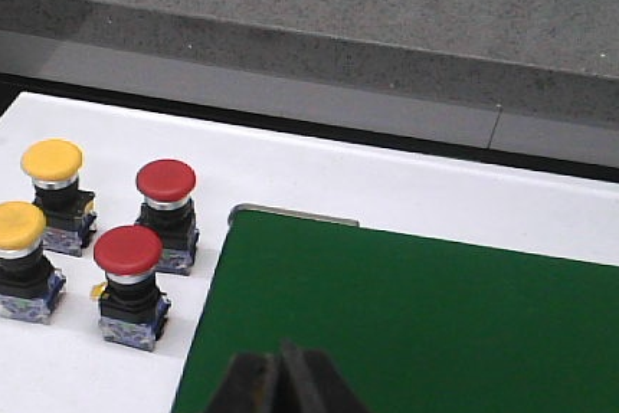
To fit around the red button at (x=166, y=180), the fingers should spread 0.036 metres.
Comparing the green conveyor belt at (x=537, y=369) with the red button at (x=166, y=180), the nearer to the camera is the green conveyor belt.
